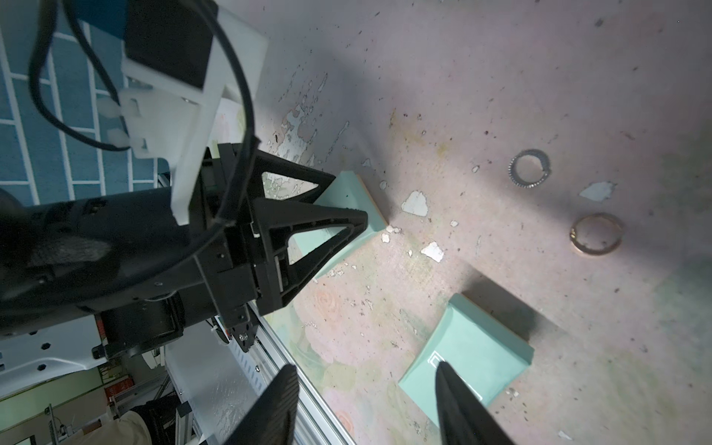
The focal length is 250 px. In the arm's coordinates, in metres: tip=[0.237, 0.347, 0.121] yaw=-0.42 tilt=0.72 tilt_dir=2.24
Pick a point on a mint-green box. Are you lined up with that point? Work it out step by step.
Mint-green box: at (488, 354)
Spot straight below the gripper: (454, 286)
Error right in the image ≈ 0.029 m
Error up in the image ≈ -0.023 m
Image right, in the arm's axes = (cos(yaw), sin(yaw)) = (cos(-0.42), sin(-0.42)) = (0.913, -0.408)
Image up, in the arm's axes = (-sin(yaw), cos(yaw)) = (0.408, 0.913)
Move = error right * image right + error up * image up = 0.029 * (0.913, -0.408) + (-0.023) * (0.408, 0.913) = (0.017, -0.033) m
Target = tip + move = (0.237, 0.347) + (0.017, -0.033) = (0.254, 0.314) m
Distance to move = sqrt(0.017^2 + (-0.033)^2) = 0.037 m
Lined up (within 0.02 m)? 0.037 >= 0.02, so no
